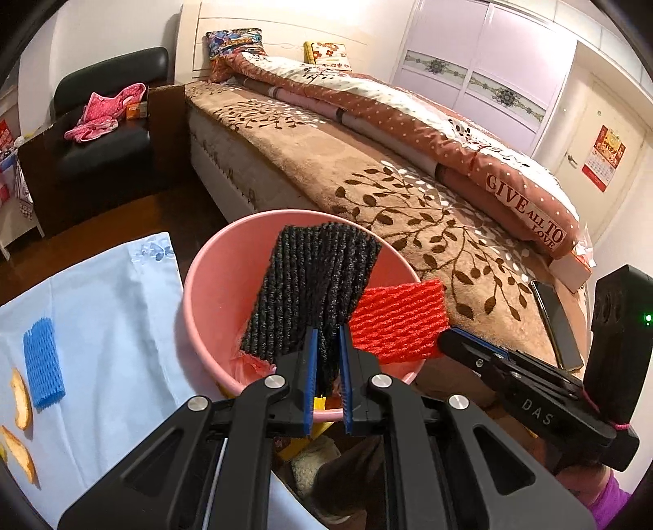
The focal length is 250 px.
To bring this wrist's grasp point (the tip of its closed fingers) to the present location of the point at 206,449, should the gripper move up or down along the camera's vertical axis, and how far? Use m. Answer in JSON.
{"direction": "down", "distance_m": 0.017}

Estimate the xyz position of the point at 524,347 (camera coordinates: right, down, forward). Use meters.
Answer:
(0.244, 0.097, 0.230)

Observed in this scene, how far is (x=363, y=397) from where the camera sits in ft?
0.239

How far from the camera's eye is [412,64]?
1962mm

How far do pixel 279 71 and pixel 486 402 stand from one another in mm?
1145

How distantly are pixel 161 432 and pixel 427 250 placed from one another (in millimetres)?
335

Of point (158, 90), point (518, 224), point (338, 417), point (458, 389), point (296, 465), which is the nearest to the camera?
point (338, 417)

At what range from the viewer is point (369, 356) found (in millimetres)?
95

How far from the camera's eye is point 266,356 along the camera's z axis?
135 millimetres

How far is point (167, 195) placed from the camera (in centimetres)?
102.0

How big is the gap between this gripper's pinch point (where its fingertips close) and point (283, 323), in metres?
0.025

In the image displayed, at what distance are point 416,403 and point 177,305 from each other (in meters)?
0.215

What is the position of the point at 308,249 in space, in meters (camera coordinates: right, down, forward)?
(-0.011, -0.011, 0.141)

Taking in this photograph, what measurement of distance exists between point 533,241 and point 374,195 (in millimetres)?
347

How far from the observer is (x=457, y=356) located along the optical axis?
147 mm

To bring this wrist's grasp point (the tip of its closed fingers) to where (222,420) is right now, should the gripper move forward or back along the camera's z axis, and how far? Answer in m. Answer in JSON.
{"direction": "back", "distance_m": 0.069}

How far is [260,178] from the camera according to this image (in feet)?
1.775

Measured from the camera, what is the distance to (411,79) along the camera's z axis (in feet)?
6.794

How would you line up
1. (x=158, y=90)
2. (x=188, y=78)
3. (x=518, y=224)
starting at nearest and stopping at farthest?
(x=518, y=224) → (x=158, y=90) → (x=188, y=78)

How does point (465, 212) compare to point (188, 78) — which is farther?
point (188, 78)

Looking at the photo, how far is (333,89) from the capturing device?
58.2 cm

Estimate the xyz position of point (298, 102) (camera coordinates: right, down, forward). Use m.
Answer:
(-0.098, -0.564, 0.715)

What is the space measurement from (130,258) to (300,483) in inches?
20.68

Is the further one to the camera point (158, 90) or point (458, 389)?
point (158, 90)

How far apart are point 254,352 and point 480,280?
29.5cm

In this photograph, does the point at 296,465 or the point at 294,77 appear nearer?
the point at 296,465

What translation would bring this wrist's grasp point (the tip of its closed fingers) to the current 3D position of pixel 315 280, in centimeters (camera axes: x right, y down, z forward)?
(-0.6, -2.9, 0.3)
